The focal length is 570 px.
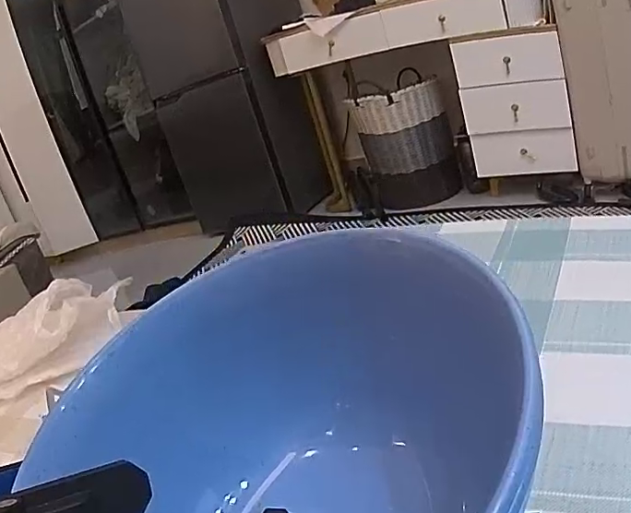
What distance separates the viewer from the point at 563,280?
1.741ft

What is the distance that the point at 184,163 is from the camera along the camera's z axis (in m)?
2.683

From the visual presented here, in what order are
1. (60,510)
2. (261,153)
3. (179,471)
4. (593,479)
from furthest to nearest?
1. (261,153)
2. (593,479)
3. (179,471)
4. (60,510)

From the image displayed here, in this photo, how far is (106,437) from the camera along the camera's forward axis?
212 millimetres

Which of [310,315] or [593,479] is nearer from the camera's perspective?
[310,315]

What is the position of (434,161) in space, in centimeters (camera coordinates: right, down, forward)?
(46.3, -39.5, 223.7)

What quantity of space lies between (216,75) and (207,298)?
90.18 inches

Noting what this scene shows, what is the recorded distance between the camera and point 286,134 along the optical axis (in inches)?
96.43

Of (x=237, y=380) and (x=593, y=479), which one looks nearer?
(x=237, y=380)

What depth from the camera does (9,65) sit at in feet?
9.815

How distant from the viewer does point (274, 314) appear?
0.768ft

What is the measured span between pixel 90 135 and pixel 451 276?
10.678ft

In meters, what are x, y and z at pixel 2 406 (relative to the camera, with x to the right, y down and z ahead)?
(-0.617, 0.248, 0.951)

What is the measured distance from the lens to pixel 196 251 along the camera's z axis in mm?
2673

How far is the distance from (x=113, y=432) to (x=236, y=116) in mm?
2304

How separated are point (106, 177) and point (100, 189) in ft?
0.359

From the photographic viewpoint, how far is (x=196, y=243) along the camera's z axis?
2.790 metres

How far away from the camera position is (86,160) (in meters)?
3.159

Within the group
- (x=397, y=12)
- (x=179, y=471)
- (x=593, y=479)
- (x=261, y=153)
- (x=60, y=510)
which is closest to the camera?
(x=60, y=510)

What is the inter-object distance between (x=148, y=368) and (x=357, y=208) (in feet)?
7.594

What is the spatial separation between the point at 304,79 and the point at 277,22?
1.025ft

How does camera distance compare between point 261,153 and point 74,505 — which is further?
point 261,153

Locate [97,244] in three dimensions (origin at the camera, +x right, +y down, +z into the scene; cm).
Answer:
(-140.9, -13.0, 348.7)
